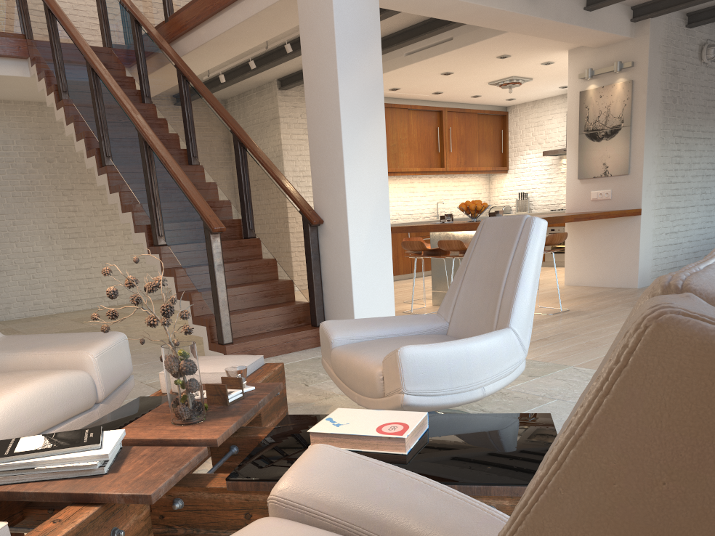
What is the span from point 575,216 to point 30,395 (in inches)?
220

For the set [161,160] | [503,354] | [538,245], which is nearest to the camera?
[503,354]

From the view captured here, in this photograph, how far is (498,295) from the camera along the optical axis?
119 inches

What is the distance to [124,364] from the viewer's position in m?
3.42

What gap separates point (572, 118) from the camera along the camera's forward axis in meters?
8.23

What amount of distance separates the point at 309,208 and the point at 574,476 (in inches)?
201

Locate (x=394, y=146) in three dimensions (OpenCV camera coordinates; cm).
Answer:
(59, -189, 1061)

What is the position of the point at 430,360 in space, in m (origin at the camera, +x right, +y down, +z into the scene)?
(0.29, 0.37, 2.51)

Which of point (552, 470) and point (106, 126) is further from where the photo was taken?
point (106, 126)

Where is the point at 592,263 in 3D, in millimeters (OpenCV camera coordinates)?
(2946, -47, 8115)

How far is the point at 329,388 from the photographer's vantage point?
3.96 metres

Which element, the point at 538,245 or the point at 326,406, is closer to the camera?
the point at 538,245

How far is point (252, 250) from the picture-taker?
611 centimetres

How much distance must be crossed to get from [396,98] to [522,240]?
7.99 m

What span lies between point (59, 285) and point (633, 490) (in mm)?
9938

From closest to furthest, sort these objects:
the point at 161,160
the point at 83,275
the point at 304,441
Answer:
the point at 304,441 → the point at 161,160 → the point at 83,275

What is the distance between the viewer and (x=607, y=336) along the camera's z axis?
16.4ft

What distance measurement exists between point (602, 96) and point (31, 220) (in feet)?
24.8

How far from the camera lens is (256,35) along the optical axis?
6.85 metres

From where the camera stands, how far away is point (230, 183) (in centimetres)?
637

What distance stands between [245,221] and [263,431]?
13.4ft

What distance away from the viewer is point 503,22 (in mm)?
6599
